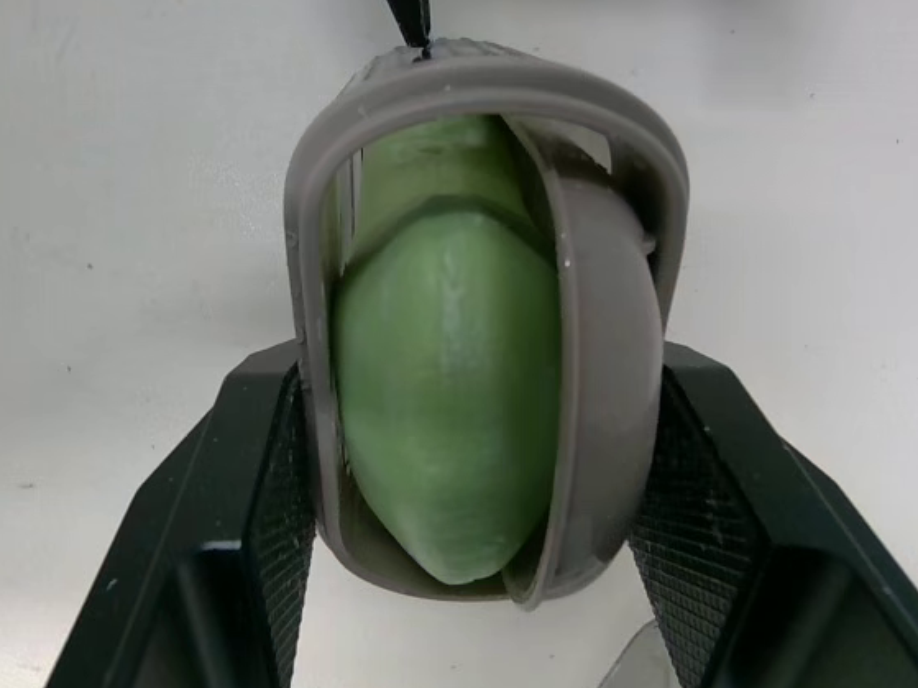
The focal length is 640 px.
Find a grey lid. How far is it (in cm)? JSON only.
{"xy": [618, 224], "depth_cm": 6.4}
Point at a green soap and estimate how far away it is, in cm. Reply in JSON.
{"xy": [447, 330], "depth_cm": 6.2}
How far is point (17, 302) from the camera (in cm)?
12.1
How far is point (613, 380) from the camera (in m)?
0.06
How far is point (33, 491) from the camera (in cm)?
12.7
